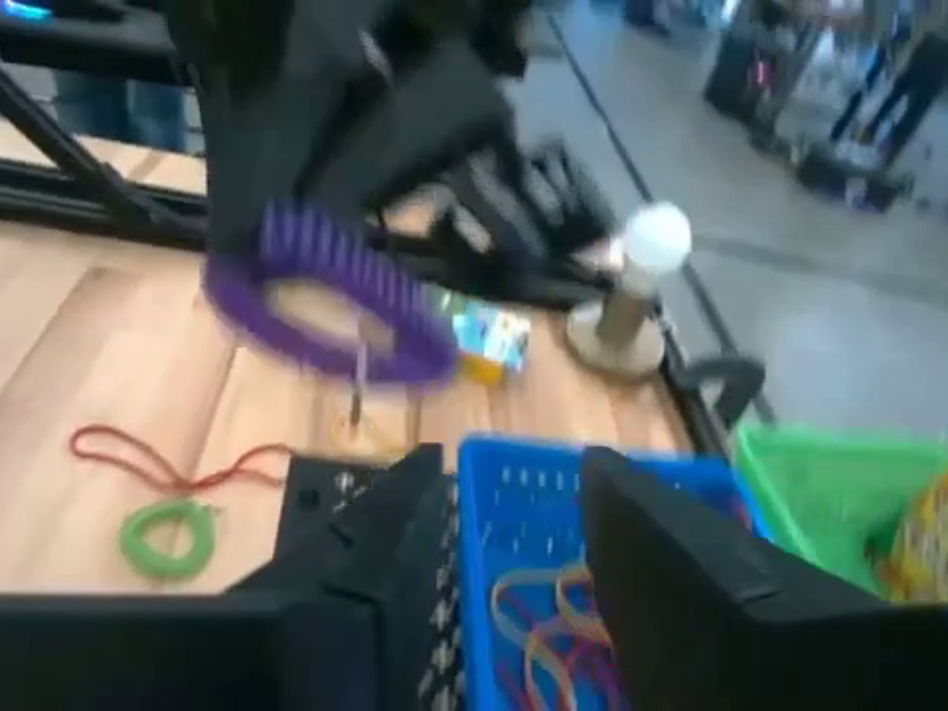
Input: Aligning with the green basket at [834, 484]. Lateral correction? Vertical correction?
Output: Depth aside, aligning with the green basket at [834, 484] needs a move of 159mm right and 100mm down.
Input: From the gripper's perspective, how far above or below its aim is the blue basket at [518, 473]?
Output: Seen from the wrist camera, the blue basket at [518, 473] sits off the gripper axis vertically, at 64mm down.
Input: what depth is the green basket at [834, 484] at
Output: The distance between the lens and the green basket at [834, 484] is 290mm.
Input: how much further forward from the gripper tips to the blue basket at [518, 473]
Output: The axial distance from the jaws to the blue basket at [518, 473] is 107mm.
